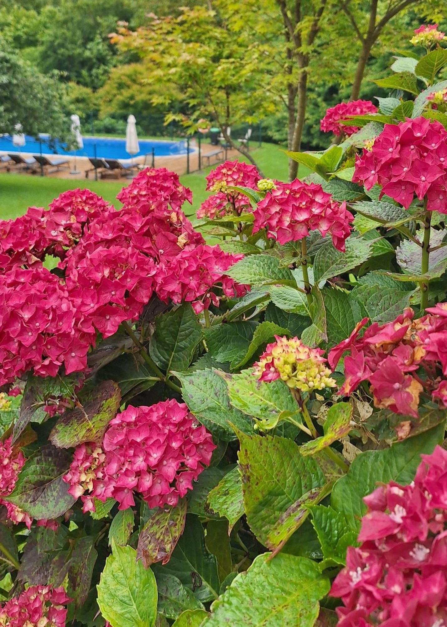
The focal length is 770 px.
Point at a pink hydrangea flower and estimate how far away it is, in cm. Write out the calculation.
Location: (142, 457)
Endpoints: (69, 489), (208, 432)
Size in the image = √((208 − 69)² + (489 − 432)²) = 150 px
Real size ≈ 17.2 cm
Depth = focal length × real size / size in the image = 770 × 17.2 / 150 = 88.3 cm
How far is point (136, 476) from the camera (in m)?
0.874
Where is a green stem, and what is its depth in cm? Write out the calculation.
Location: (425, 259)
Endpoints: (423, 313), (426, 201)
Size in the image = √((426 − 423)² + (313 − 201)²) = 112 px
Real size ≈ 13.3 cm
Depth = focal length × real size / size in the image = 770 × 13.3 / 112 = 91.4 cm
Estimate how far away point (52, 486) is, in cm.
93.9
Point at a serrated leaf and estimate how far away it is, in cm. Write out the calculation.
Location: (277, 487)
Endpoints: (272, 435), (283, 545)
Size in the image = √((283 − 272)² + (545 − 435)²) = 111 px
Real size ≈ 11.5 cm
Depth = focal length × real size / size in the image = 770 × 11.5 / 111 = 79.8 cm
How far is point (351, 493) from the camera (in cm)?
79.0
